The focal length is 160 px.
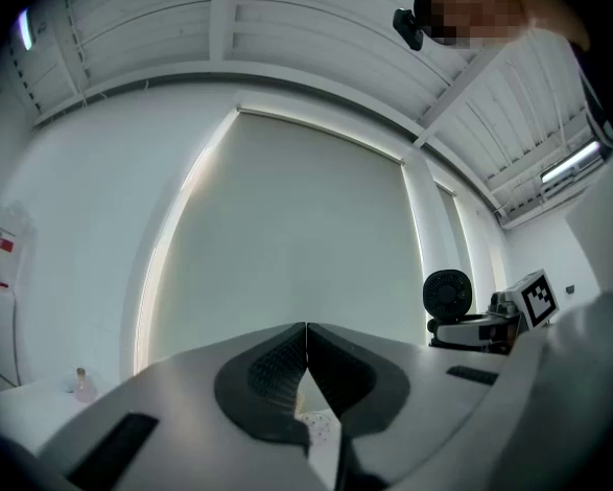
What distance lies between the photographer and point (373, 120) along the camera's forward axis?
1.242m

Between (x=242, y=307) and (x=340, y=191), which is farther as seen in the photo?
(x=340, y=191)

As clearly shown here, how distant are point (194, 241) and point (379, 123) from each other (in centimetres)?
183.5

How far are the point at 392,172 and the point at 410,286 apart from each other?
1.055m

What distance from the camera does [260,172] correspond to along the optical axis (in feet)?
2.882

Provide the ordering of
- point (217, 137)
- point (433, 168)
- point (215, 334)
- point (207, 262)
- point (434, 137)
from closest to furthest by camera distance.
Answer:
point (215, 334), point (207, 262), point (217, 137), point (434, 137), point (433, 168)

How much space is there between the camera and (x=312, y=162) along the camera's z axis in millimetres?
1035

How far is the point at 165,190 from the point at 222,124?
69.1cm

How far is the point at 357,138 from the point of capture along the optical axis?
1278 millimetres

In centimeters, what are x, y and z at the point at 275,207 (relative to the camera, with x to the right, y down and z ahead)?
(-16.9, -20.6, 82.8)

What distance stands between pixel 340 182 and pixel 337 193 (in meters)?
0.119

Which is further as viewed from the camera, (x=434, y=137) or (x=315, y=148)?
(x=434, y=137)

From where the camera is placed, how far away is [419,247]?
3.595 feet

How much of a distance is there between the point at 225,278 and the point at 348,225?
0.729 metres

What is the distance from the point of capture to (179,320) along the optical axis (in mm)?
523

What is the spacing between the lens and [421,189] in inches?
47.46

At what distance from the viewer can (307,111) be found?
1.073m

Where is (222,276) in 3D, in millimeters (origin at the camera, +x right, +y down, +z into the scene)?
(-367, 136, 642)

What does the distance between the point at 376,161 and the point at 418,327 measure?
1.416 metres

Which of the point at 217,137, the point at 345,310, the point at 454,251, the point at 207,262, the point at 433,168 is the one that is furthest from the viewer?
the point at 433,168

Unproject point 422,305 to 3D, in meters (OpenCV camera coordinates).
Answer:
(0.818, 0.425, 0.927)

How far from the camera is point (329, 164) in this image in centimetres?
107.8

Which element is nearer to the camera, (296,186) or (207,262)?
(207,262)
